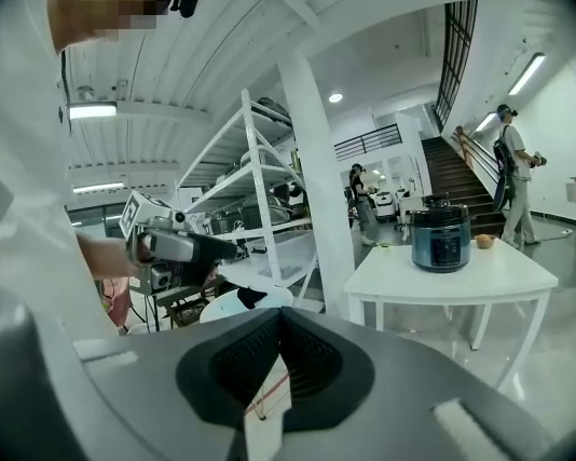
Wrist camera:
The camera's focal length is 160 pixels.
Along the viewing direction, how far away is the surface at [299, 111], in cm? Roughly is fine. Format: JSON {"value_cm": 119}
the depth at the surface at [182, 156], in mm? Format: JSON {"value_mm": 3198}
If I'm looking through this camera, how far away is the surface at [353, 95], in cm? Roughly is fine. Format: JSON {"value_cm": 495}
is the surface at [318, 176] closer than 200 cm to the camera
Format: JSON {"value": true}
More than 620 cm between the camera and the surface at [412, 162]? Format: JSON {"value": false}
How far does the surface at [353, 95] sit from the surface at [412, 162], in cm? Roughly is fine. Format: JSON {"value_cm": 450}
